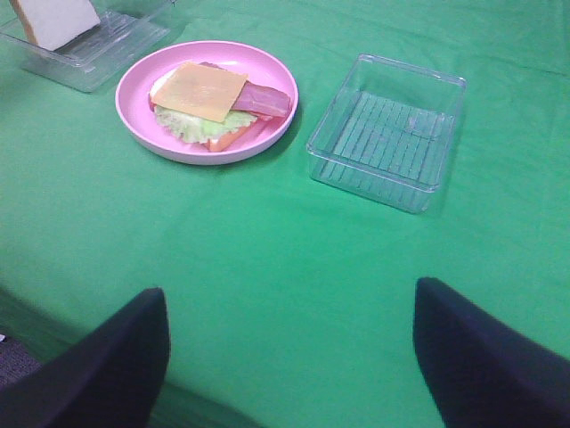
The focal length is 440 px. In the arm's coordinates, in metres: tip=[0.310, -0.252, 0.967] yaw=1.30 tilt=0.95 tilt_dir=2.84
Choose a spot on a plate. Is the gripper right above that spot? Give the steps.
Plate: at (134, 115)
Where the gripper would land: (262, 427)
Offset right in the image ~ -0.144 m
Offset up in the image ~ 0.307 m
Image right, in the arm's axes = (cos(yaw), sin(yaw)) = (cos(1.30), sin(1.30)) = (0.267, 0.964)
Image up, in the arm's axes = (-sin(yaw), cos(yaw)) = (-0.964, 0.267)
Move = offset right * image right + offset up * image up = -0.144 * (0.267, 0.964) + 0.307 * (-0.964, 0.267) = (-0.334, -0.057) m
New position = tip + move = (0.310, -0.252) + (-0.334, -0.057) = (-0.024, -0.309) m
Length of the move = sqrt((-0.334)**2 + (-0.057)**2) = 0.339 m
Lined up (within 0.02 m)? 0.339 >= 0.02, so no
